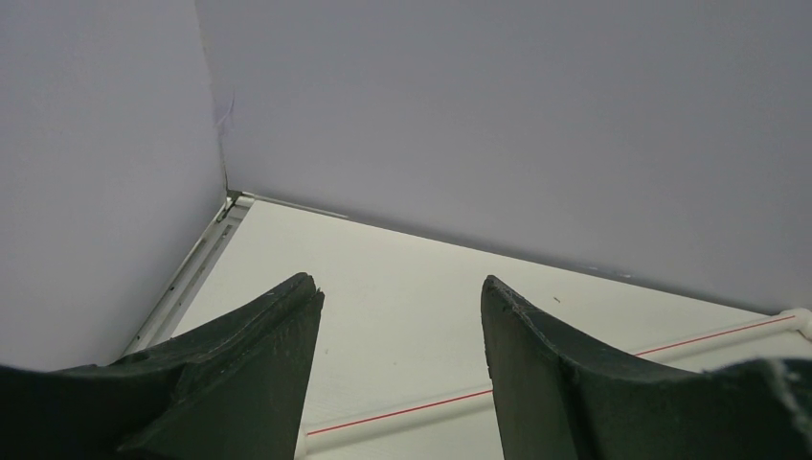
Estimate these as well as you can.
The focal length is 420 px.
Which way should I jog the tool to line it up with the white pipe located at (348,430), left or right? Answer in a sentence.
Relative to my fingers, the white pipe located at (348,430) is on my left.
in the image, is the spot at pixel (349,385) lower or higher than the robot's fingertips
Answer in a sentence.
The spot at pixel (349,385) is lower in the image.
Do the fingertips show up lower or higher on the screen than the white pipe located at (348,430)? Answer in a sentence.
The fingertips are higher in the image.
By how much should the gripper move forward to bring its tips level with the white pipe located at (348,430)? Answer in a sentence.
Only counting the approach direction, the white pipe located at (348,430) is forward of the fingertip plane by 3.7 centimeters.
